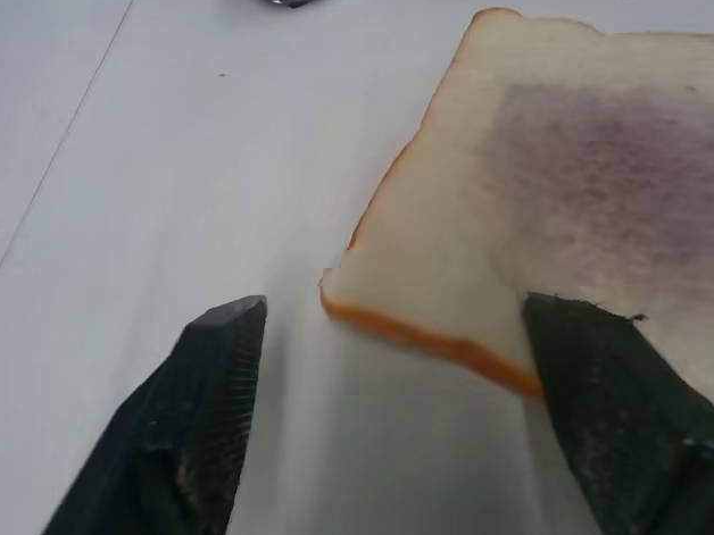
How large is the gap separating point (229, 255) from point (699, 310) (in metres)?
0.123

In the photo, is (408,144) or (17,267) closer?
(408,144)

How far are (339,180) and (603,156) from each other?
2.93 inches

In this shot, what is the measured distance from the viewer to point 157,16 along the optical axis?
222 mm

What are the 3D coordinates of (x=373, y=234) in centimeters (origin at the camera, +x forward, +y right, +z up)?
(11.6, 0.4, 0.8)

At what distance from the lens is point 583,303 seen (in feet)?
0.296

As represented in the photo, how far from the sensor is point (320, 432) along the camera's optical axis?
110mm

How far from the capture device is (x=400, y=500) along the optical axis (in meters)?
0.098

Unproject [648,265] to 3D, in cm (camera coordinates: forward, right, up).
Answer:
(9.8, 6.4, 0.0)

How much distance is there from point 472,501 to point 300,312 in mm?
63

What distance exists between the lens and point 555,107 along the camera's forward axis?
122mm

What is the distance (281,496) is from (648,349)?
8.4cm

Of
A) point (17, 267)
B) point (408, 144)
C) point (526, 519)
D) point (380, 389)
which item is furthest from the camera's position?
point (17, 267)

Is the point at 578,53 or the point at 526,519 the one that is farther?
the point at 578,53

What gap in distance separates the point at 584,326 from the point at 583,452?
0.071ft

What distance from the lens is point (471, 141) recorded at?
12.3cm

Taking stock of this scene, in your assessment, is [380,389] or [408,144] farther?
[408,144]

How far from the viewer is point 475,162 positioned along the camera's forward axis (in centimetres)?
12.0

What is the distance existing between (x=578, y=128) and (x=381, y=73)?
0.240 ft

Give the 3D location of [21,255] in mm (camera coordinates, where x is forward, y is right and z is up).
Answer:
(173, -130, 5)

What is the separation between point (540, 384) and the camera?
0.095 m

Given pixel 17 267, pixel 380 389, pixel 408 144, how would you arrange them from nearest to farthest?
pixel 380 389, pixel 408 144, pixel 17 267

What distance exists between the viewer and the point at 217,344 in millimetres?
74
